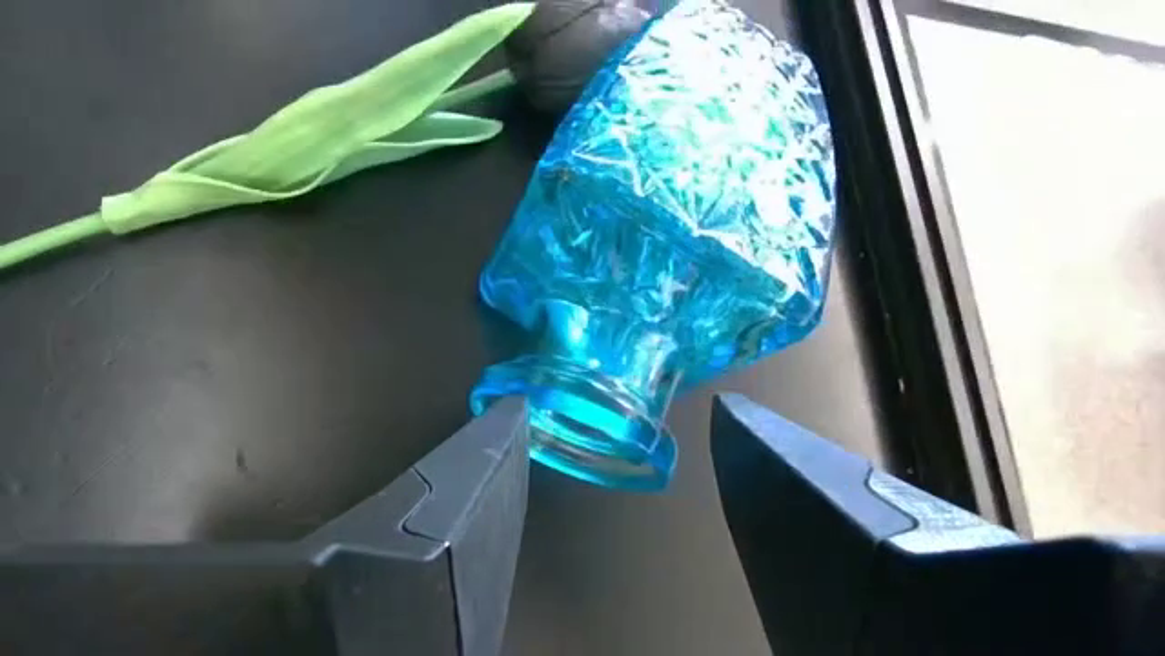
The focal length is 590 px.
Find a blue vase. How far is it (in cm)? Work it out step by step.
Location: (658, 266)
Edge pixels: (535, 168), (796, 339)
Apparent span = sqrt((796 - 535)**2 + (339 - 168)**2) = 312 px
True span ~ 6.7 cm
Depth = focal length * true span / apparent span = 590 * 6.7 / 312 = 12.7 cm
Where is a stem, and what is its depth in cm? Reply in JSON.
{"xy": [86, 226], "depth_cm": 14.3}
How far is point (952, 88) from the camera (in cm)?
26.0
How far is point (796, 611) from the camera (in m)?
0.076
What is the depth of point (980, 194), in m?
0.249
